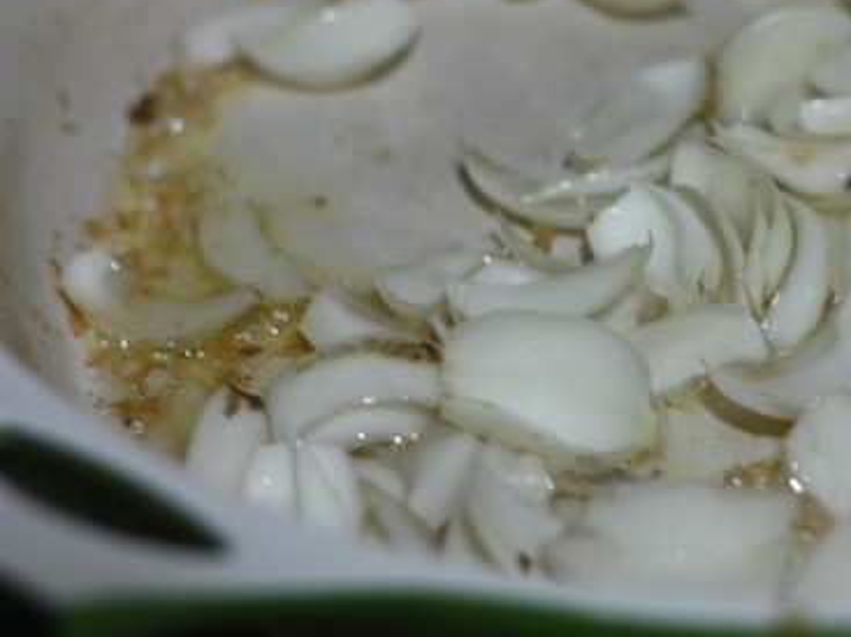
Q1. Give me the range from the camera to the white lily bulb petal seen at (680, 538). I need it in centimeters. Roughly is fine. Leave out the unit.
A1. 40

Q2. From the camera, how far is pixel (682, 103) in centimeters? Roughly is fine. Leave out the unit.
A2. 49

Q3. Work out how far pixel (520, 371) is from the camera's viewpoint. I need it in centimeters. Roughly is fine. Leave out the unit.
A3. 43

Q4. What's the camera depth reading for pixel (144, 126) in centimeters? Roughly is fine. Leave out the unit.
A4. 50

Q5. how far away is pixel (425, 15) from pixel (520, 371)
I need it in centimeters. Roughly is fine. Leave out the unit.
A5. 12

